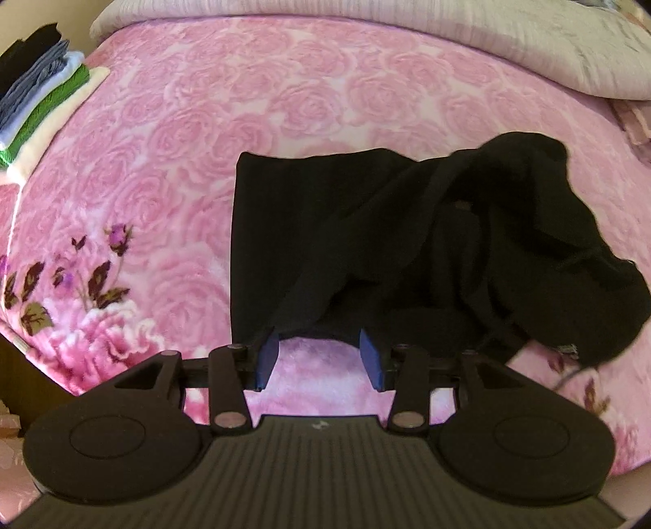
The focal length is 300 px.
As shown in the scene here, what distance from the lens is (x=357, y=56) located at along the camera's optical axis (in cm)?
47.7

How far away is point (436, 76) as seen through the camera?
46.7 cm

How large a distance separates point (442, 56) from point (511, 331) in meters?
0.563

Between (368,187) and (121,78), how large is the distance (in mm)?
584

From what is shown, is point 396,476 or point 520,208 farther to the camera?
point 520,208

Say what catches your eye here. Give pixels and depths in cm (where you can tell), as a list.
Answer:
- pink rose blanket (243,101): 40.9 cm
- black garment (407,243)

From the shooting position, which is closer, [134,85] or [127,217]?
[127,217]

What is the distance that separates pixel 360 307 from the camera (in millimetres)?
273

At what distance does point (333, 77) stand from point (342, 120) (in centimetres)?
11.4

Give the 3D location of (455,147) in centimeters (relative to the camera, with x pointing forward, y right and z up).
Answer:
(39.5, 20.1, 16.8)

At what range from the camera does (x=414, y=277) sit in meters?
0.286

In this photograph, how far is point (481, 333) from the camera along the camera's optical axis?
0.268 m

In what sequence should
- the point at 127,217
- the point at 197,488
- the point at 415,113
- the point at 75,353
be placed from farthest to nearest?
1. the point at 415,113
2. the point at 127,217
3. the point at 75,353
4. the point at 197,488

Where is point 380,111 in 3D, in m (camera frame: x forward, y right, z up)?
(0.419, 0.093, 0.229)

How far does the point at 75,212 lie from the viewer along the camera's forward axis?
0.323m

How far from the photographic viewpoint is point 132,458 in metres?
0.042

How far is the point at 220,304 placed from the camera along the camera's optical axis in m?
0.288

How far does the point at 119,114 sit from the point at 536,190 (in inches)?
24.97
